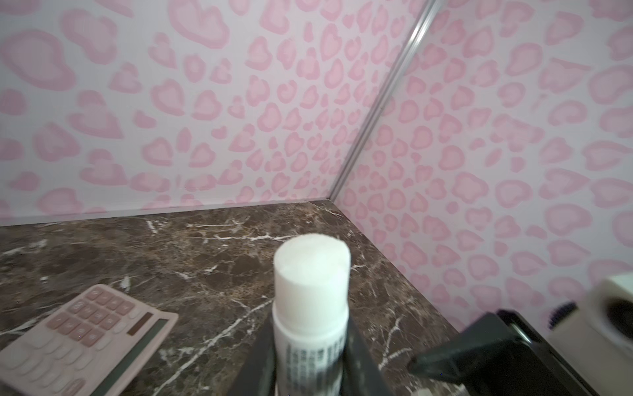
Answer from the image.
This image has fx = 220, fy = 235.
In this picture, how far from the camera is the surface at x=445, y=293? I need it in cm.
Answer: Roughly 69.3 centimetres.
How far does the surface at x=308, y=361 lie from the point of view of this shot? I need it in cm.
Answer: Estimated at 6.6 centimetres.
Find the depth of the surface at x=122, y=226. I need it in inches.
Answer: Its depth is about 17.3 inches.
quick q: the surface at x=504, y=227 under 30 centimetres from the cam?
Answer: No.
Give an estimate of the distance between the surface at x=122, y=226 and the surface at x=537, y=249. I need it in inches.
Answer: Roughly 37.4 inches.
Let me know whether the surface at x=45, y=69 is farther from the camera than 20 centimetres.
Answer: Yes.
